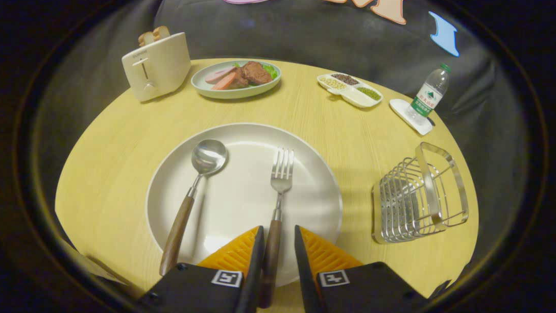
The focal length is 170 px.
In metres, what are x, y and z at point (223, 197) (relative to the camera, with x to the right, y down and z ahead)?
(-0.067, 0.057, 0.190)

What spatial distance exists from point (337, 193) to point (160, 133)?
0.322 m

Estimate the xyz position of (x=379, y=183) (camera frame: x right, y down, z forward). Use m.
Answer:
(0.140, 0.041, 0.198)

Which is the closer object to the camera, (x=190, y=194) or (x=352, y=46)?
(x=190, y=194)

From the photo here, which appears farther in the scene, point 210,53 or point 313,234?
point 210,53

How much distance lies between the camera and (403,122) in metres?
0.331

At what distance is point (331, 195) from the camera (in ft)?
0.592

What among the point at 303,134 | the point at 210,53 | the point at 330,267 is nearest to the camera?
the point at 330,267

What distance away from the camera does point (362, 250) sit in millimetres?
160

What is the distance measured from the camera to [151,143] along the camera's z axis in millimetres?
245

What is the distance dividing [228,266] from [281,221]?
0.291 feet

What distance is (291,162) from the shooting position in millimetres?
222

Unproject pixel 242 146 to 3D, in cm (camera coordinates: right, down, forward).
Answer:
(-5.1, -1.7, 23.6)

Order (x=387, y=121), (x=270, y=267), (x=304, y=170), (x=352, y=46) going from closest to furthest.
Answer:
(x=270, y=267), (x=304, y=170), (x=387, y=121), (x=352, y=46)

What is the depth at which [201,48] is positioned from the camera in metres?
0.535

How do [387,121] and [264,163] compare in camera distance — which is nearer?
[264,163]

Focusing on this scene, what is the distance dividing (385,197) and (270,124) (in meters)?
0.223

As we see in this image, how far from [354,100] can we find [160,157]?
0.412m

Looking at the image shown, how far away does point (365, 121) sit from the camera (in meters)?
0.313

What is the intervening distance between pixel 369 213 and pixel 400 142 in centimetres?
20.3

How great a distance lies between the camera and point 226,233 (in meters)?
0.164

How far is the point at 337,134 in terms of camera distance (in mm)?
283

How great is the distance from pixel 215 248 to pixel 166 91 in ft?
1.308
